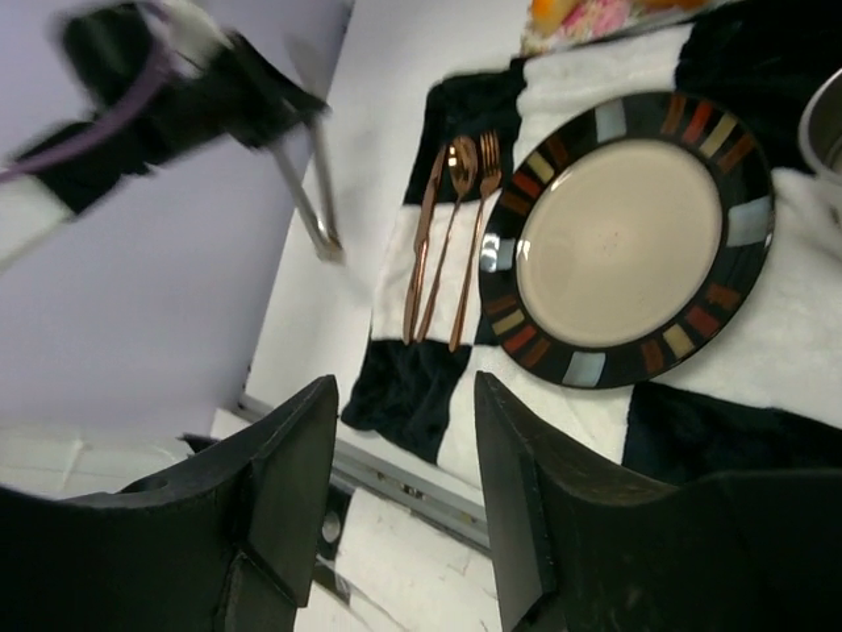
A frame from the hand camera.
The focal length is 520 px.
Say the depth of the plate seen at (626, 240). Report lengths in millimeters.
about 374 millimeters
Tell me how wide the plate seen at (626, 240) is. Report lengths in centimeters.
about 21.6 centimeters
